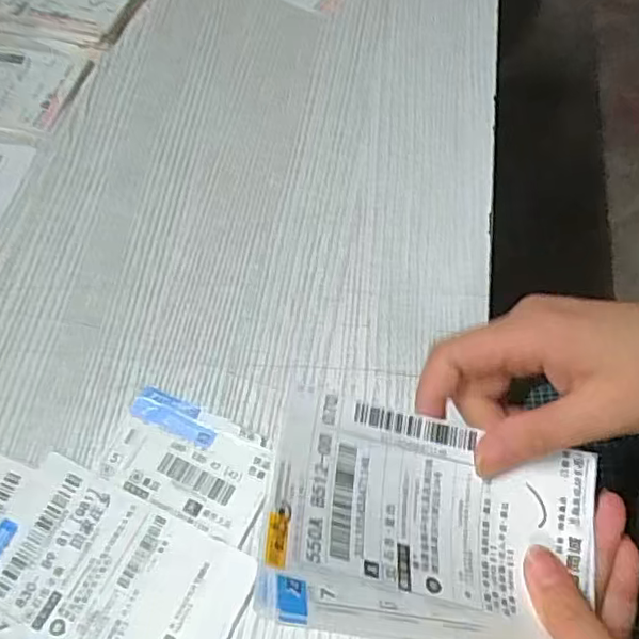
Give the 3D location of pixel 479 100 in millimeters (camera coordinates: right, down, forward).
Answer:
(113, -154, 459)

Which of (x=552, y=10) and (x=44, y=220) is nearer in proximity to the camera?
(x=44, y=220)

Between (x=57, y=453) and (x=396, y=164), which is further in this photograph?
(x=396, y=164)

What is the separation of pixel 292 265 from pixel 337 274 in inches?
1.13

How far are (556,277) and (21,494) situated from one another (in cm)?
103.2

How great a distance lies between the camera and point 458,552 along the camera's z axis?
0.831ft

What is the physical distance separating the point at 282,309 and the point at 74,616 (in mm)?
187

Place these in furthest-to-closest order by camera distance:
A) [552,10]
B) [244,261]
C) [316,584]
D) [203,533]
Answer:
1. [552,10]
2. [244,261]
3. [203,533]
4. [316,584]

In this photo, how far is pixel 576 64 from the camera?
1401 millimetres

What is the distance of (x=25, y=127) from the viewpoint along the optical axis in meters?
0.469

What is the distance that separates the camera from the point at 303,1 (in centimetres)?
51.6

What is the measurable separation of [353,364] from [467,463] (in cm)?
11.1

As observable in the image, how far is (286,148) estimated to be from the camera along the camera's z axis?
0.446 metres

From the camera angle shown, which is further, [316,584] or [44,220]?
[44,220]

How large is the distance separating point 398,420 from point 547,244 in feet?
3.235

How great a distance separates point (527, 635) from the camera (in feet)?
0.794

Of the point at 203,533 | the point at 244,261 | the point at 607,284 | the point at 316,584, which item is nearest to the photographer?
the point at 316,584

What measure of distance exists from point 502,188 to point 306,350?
0.940 meters

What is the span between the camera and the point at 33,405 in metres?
0.369

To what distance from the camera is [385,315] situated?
382mm

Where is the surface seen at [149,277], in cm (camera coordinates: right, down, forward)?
(-10.4, -2.6, 40.3)

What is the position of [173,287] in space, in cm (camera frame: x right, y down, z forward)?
(-8.9, -1.9, 40.0)

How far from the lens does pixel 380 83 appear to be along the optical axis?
471mm
